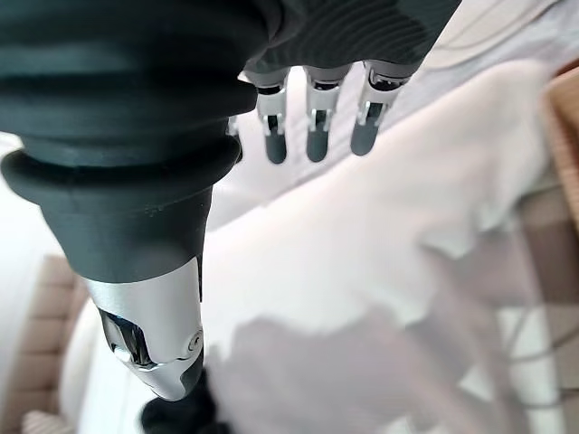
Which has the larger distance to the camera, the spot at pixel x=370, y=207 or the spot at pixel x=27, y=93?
the spot at pixel x=370, y=207
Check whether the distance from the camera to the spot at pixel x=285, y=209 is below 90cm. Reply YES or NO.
YES
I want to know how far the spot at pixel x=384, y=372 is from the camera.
29.6cm
